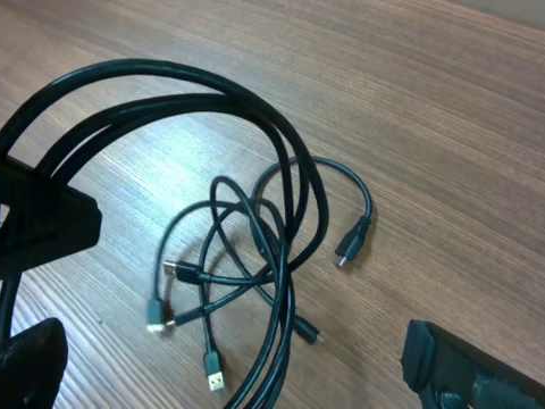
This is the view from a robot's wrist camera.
From where this photo was taken, how far away is the surface at [131, 218]? (in mm) A rough figure will do.

Around 373 mm

Give me the range from the camera to the surface at [140, 274]. (in mm) A rough figure will do.

Around 350 mm

Estimate the real-world distance between the surface at [140, 274] and the surface at [131, 218]. (in mm) A rough figure will do.

Around 61 mm

Between the surface at [259, 297] and the surface at [464, 157], how far is it? (in mm) A rough figure will do.

Around 234 mm

Range to the surface at [259, 297]? (in mm) A rough figure will do.

Around 332 mm

